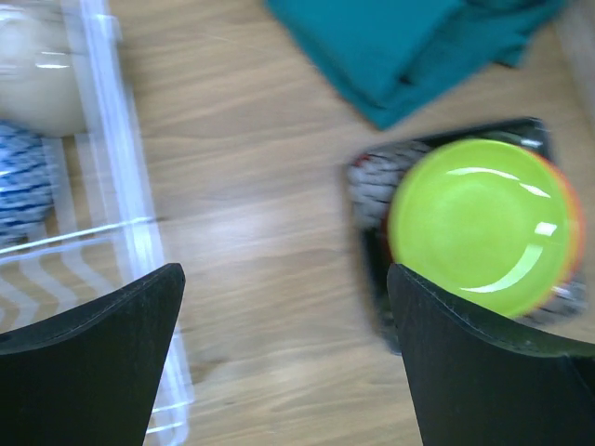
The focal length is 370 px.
Determine whether pixel (385, 409) is located at a distance greater than 20 cm from the camera. Reply YES or NO. Answer: YES
Where along the depth axis is pixel (30, 225), counting from the camera? Answer: The distance between the lens and pixel (30, 225) is 32.0 cm.
Camera-to-pixel (39, 84) range? Answer: Pixel (39, 84) lies at roughly 27.6 cm from the camera.
Tell me how far into the scene pixel (288, 322) sits, measured from the camera. Answer: Looking through the camera, pixel (288, 322) is about 35.3 cm away.
camera-to-pixel (553, 149) minus camera-to-pixel (414, 239)? Answer: Relative to the camera, pixel (553, 149) is deeper than pixel (414, 239) by 5.6 cm.
Say the depth of pixel (223, 203). Answer: The camera sees pixel (223, 203) at a depth of 35.3 cm.
Using depth, how far is pixel (39, 84) from pixel (288, 322)? Answer: The distance of pixel (39, 84) from pixel (288, 322) is about 28.7 cm.
Compute the norm of the vector from pixel (385, 409) to pixel (30, 225). Answer: Measured in 3D, the distance from pixel (385, 409) to pixel (30, 225) is 37.2 cm.
